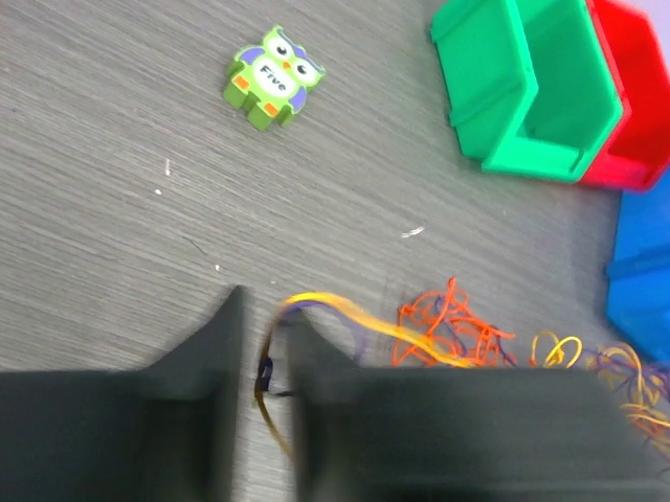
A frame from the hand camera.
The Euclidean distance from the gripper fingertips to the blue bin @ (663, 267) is 41.9cm.
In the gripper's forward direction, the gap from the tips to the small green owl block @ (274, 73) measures 20.5cm.
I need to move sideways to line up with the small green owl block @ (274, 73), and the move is 0.5cm to the right.
